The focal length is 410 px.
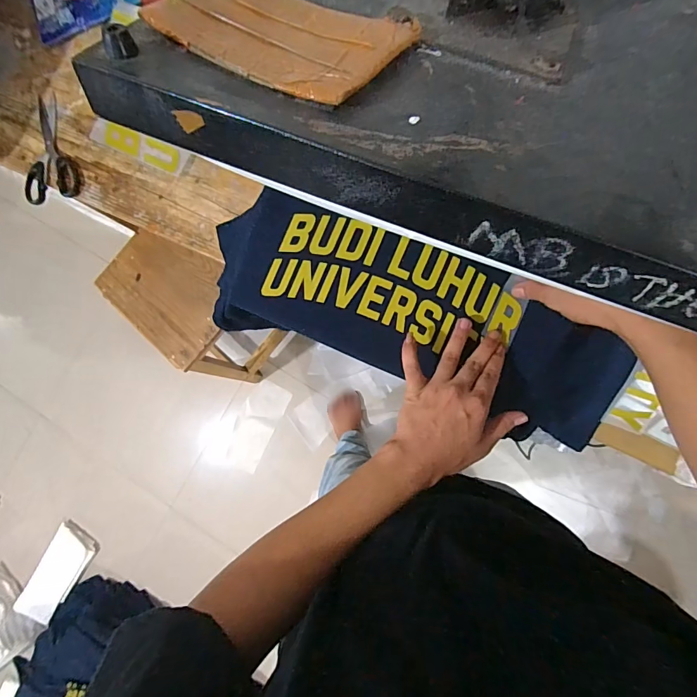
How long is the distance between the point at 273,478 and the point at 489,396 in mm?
1101

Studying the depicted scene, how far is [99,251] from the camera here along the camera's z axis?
1.49 meters

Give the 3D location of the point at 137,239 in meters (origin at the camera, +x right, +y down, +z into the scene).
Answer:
(-0.460, -0.238, 0.902)

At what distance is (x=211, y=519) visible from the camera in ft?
4.57

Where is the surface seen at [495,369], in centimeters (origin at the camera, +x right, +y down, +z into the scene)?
(15.9, 2.3, 44.8)

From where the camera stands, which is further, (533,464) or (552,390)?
(533,464)

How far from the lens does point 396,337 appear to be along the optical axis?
490 mm

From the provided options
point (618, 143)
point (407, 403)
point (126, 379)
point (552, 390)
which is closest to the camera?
point (618, 143)

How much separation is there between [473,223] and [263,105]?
13.6 cm

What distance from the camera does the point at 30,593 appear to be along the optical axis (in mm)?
1402

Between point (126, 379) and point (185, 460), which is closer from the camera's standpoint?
point (185, 460)

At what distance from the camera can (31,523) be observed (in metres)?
1.52

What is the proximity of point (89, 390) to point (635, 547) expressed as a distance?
1.89 meters

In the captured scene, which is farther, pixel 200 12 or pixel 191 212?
pixel 191 212

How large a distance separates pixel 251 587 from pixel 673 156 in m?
0.42

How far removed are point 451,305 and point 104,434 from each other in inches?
60.43

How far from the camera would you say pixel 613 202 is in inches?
8.50

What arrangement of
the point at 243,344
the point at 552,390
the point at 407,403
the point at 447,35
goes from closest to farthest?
the point at 447,35
the point at 407,403
the point at 552,390
the point at 243,344

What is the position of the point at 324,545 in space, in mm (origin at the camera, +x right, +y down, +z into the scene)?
(-21, 173, 364)

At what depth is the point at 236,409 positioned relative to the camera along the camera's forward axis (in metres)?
1.40

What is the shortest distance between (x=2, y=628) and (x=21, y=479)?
0.47 m

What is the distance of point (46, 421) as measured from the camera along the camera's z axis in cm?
156.9

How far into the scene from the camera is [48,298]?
5.157ft
